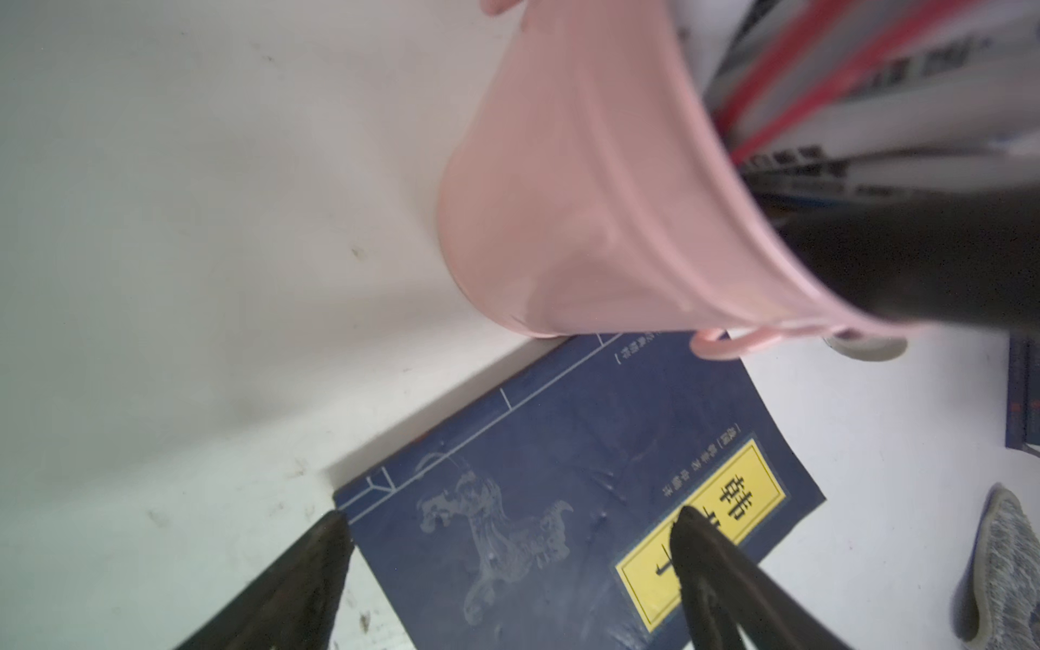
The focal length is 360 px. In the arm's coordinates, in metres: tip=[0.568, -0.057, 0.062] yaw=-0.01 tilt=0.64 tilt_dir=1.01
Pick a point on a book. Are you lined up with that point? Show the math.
Book: at (562, 478)
Going straight down, the gripper lands at: (470, 472)
Gap right in the picture ≈ 0.038 m
Gap up in the picture ≈ -0.007 m
Picture right, in the arm's axes = (cos(yaw), sin(yaw)) = (cos(-0.01), sin(-0.01)) = (1.000, -0.010)
Picture up, in the arm's axes = (-sin(yaw), cos(yaw)) = (0.010, 1.000)
Move = gap right * picture right + gap up * picture up = 0.038 * (1.000, -0.010) + (-0.007) * (0.010, 1.000) = (0.038, -0.007) m
New position = tip + move = (0.568, -0.057) + (0.038, -0.007) = (0.606, -0.064) m
Distance to move = sqrt(0.038^2 + (-0.007)^2) = 0.039 m
Lined up (within 0.02 m)? 0.039 >= 0.02, so no
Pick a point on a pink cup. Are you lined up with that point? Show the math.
Pink cup: at (591, 196)
Going straight down, the gripper lands at: (470, 472)
Gap right in the picture ≈ -0.002 m
Gap up in the picture ≈ 0.068 m
Picture right, in the arm's axes = (cos(yaw), sin(yaw)) = (cos(-0.01), sin(-0.01)) = (1.000, -0.010)
Picture up, in the arm's axes = (-sin(yaw), cos(yaw)) = (0.010, 1.000)
Move = gap right * picture right + gap up * picture up = -0.002 * (1.000, -0.010) + 0.068 * (0.010, 1.000) = (-0.001, 0.068) m
New position = tip + move = (0.568, -0.057) + (-0.001, 0.068) = (0.567, 0.011) m
Distance to move = sqrt((-0.001)^2 + 0.068^2) = 0.068 m
Lined up (within 0.02 m)? 0.068 >= 0.02, so no
